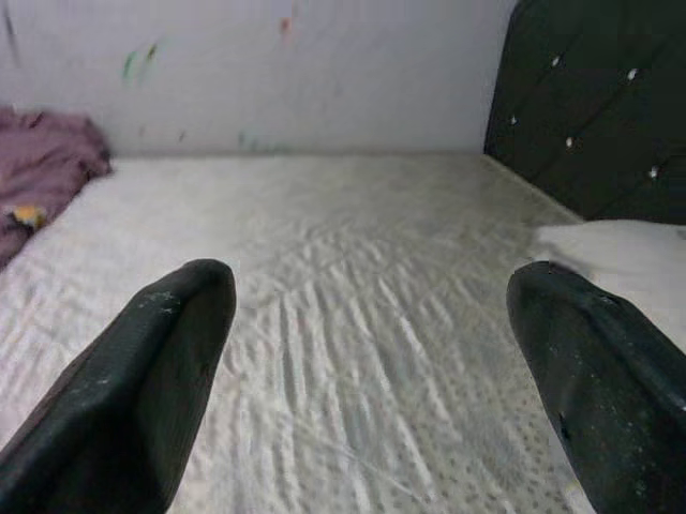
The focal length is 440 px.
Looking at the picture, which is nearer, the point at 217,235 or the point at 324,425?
the point at 324,425

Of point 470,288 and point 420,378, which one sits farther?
point 470,288

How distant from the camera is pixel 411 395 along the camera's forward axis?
23.66 inches

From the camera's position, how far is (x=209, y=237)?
94.8cm

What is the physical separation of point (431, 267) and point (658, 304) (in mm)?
414

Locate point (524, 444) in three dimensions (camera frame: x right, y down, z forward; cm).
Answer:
(22.3, 23.4, 54.0)

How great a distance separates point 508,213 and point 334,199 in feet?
1.50

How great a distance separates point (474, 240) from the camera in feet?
3.28

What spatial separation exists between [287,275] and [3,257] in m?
0.55

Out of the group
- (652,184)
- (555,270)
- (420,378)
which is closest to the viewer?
(555,270)

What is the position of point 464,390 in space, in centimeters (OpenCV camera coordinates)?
(16.8, 18.8, 61.4)

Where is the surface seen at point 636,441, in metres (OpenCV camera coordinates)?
(0.042, 0.026, 0.062)

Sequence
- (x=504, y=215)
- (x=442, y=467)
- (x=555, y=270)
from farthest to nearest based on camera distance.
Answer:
1. (x=504, y=215)
2. (x=442, y=467)
3. (x=555, y=270)

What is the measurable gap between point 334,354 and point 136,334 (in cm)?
61.0

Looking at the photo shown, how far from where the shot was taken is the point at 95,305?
2.406 feet

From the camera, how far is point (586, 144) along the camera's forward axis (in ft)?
3.59

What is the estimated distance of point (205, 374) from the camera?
8.8 cm

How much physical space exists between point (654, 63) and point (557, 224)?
1.276 feet

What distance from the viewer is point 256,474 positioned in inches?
19.30

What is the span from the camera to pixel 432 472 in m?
0.50

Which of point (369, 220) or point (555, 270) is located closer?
point (555, 270)

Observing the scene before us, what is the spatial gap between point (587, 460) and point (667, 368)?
0.077 feet

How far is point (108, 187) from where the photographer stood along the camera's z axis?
44.93 inches
